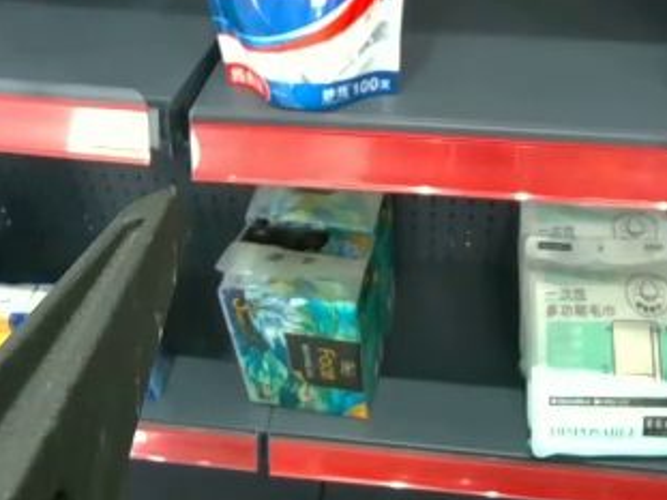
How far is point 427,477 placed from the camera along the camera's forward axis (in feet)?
2.286

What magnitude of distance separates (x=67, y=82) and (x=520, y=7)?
358 mm

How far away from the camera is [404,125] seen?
1.495 feet

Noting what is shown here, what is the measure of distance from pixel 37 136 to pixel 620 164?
38.4 centimetres

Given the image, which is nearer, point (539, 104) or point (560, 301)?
point (539, 104)

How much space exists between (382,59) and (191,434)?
17.30 inches

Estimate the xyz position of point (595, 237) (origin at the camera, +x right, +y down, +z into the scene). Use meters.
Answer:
(0.285, -0.014, 0.738)

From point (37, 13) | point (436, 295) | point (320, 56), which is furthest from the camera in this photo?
point (436, 295)

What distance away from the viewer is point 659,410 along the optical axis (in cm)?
67.2

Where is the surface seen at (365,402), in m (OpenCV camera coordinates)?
(0.035, 0.153, 0.710)

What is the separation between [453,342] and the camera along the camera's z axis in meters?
0.803

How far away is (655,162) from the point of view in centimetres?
43.0

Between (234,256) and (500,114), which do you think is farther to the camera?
(234,256)

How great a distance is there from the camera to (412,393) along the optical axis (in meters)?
0.749

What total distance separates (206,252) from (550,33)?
0.526m

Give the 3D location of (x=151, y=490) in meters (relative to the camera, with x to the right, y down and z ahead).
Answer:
(-0.258, 0.346, 1.044)

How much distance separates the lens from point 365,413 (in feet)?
2.370

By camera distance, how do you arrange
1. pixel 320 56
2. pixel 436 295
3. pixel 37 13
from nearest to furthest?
pixel 320 56 → pixel 37 13 → pixel 436 295

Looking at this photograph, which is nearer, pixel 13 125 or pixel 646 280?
pixel 13 125

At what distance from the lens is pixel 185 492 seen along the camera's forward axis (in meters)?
1.038

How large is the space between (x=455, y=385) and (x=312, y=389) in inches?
6.37

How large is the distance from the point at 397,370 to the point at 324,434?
0.372ft

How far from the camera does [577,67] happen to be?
50.1cm
